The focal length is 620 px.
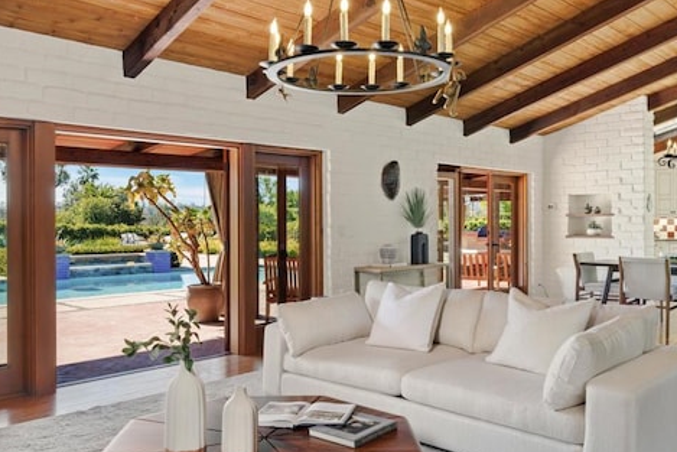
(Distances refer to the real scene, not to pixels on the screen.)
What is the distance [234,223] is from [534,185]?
17.7ft

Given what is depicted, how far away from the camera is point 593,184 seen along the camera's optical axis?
29.7ft

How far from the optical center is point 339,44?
7.48 feet

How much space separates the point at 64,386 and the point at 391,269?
3.31m

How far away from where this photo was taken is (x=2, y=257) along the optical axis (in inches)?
169

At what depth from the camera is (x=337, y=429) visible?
96.4 inches

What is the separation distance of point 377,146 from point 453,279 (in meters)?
2.44

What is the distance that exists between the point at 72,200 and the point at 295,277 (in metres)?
7.51

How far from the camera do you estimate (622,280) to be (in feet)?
21.1

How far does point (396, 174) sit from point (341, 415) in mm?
4730

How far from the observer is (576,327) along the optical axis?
3.28 m

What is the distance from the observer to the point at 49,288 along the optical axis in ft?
14.4

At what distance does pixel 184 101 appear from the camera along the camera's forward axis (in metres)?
5.12

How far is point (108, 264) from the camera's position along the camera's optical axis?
1268 cm

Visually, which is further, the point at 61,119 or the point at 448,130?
the point at 448,130

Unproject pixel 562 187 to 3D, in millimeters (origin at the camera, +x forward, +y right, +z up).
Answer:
(9384, 3345, 584)

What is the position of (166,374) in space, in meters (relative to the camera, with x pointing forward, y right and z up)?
(5.02, -1.40, -1.21)

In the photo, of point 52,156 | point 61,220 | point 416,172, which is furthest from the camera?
point 61,220

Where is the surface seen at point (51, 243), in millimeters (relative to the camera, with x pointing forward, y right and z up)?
(4405, -2074, -125)

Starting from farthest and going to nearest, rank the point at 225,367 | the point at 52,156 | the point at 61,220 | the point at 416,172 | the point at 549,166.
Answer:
the point at 61,220, the point at 549,166, the point at 416,172, the point at 225,367, the point at 52,156

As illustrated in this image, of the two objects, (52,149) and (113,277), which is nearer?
(52,149)

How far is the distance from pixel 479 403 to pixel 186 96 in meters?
3.47
